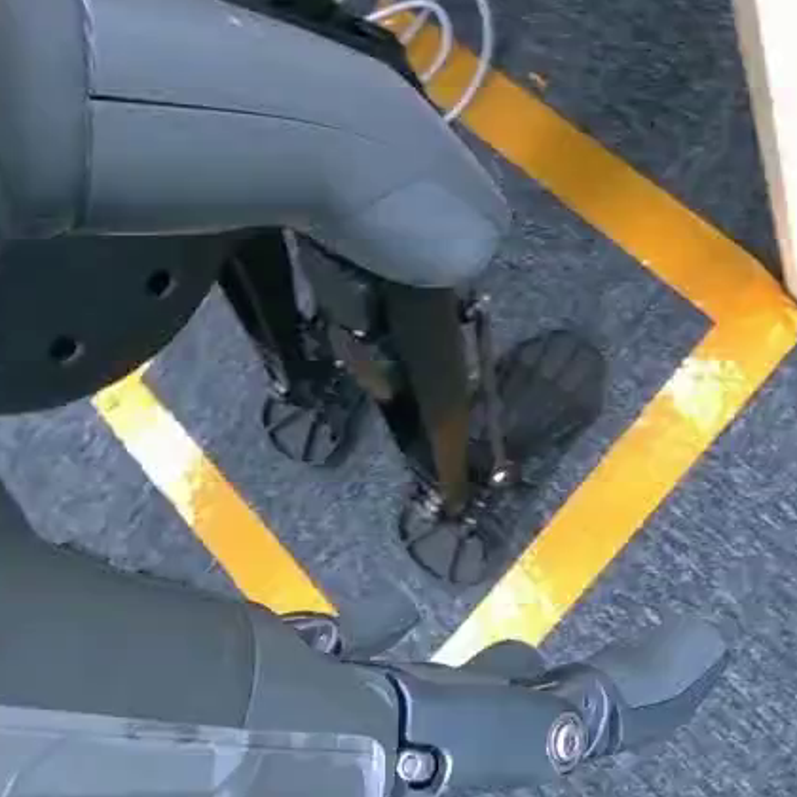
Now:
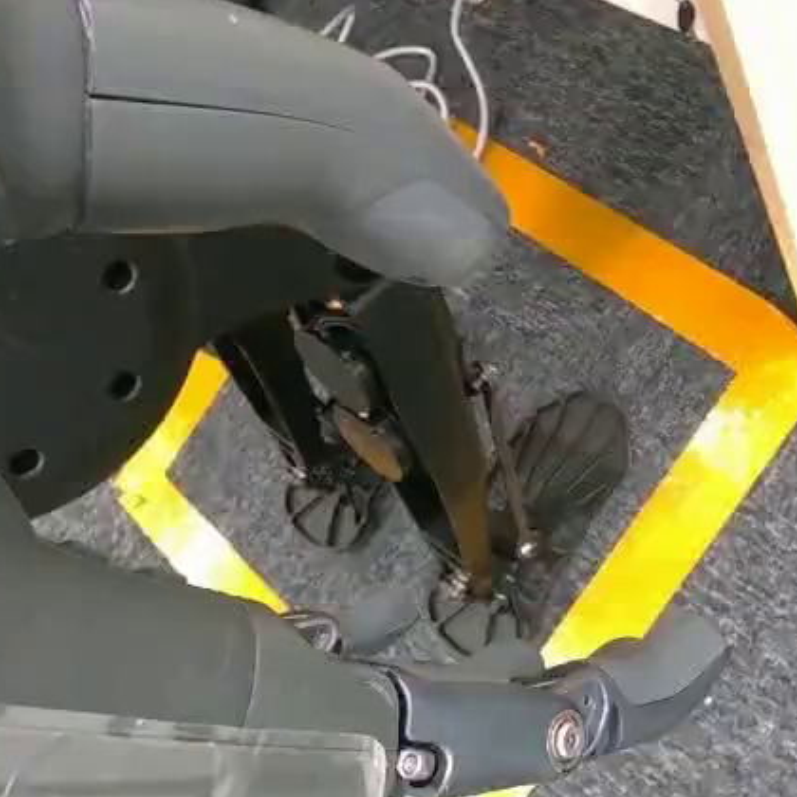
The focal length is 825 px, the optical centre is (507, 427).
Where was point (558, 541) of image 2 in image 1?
[529, 472]
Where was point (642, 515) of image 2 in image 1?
[612, 453]
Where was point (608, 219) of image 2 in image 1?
[604, 160]
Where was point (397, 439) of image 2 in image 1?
[389, 359]
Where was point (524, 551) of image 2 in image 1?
[497, 479]
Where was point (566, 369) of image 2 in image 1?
[550, 305]
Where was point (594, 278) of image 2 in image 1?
[585, 218]
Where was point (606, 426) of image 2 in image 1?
[584, 364]
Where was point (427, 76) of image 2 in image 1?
out of view
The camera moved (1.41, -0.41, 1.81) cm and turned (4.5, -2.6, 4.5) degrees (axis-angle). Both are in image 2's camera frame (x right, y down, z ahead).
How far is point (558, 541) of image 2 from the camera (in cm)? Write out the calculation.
Match in image 1: (529, 472)
Lens distortion: small
Without the rotation = (529, 472) rotated by (-4.5, 2.6, -4.5) degrees = (573, 534)
Parallax in x = 573 − 558 = 15 px
Pixels from centre = 573 − 507 = 66 px
Depth = (focal length × move right − pixels from centre × move ahead) ÷ parallax = (825 × 1.41 − 66 × 1.81) ÷ 15 = (1163.25 − 119.46) ÷ 15 = 1043.79 ÷ 15 = 69.6 cm
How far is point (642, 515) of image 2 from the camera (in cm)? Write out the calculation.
Match in image 1: (612, 453)
Lens distortion: small
Without the rotation = (612, 453) rotated by (-4.5, 2.6, -4.5) degrees = (655, 509)
Parallax in x = 655 − 642 = 13 px
Pixels from centre = 655 − 507 = 148 px
Depth = (focal length × move right − pixels from centre × move ahead) ÷ parallax = (825 × 1.41 − 148 × 1.81) ÷ 13 = (1163.25 − 267.88) ÷ 13 = 895.37 ÷ 13 = 68.9 cm
